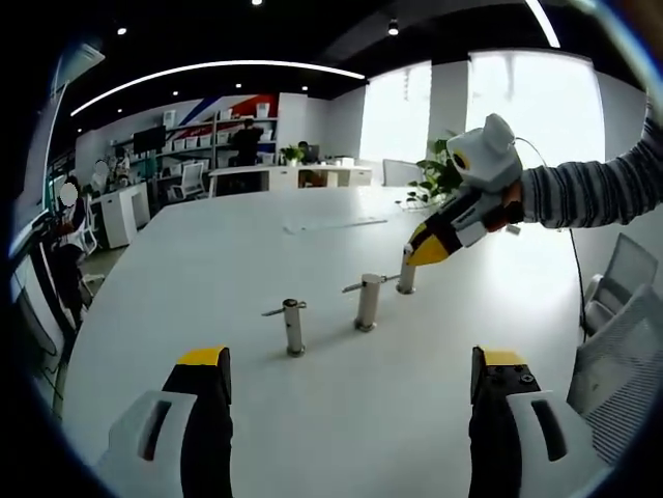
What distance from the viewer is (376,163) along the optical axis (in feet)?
12.736

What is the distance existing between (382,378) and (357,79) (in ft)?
17.194

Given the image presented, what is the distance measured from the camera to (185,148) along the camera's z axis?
11.587ft

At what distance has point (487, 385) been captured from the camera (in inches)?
2.53

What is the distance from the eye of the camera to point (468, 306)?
0.280m

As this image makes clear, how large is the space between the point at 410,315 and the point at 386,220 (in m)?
0.421

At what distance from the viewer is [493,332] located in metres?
0.227

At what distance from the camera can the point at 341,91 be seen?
433.2 centimetres

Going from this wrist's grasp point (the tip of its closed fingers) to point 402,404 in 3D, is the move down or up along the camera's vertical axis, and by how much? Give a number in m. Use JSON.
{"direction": "down", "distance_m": 0.071}

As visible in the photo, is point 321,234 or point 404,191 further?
point 404,191

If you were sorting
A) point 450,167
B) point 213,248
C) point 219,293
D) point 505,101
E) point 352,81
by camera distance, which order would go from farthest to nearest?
1. point 352,81
2. point 505,101
3. point 450,167
4. point 213,248
5. point 219,293

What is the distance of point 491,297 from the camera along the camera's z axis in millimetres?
301

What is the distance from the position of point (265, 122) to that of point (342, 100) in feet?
6.339

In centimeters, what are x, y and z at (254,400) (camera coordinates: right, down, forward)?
(-7.7, 12.4, 14.3)

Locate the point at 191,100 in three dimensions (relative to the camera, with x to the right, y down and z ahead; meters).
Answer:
(-3.764, -3.726, 3.320)

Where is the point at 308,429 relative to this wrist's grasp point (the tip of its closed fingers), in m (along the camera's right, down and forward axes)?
(-0.033, 0.077, 0.012)

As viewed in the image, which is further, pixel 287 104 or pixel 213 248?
pixel 287 104

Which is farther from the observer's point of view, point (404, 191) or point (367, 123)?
point (367, 123)

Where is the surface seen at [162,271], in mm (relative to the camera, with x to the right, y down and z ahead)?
(-335, 32, 295)

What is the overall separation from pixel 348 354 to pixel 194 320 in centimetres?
19.1

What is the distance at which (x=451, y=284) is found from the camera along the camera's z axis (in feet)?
1.095

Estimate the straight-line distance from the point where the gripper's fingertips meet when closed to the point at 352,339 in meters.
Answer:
0.112

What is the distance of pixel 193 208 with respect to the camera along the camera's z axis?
27.48 inches

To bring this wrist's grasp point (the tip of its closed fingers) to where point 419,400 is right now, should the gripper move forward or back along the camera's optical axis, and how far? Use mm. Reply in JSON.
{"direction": "forward", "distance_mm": 38}

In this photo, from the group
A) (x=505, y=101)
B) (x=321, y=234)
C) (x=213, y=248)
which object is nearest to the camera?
(x=213, y=248)

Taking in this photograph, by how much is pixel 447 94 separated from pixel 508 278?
3003mm

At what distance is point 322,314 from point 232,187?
4.453m
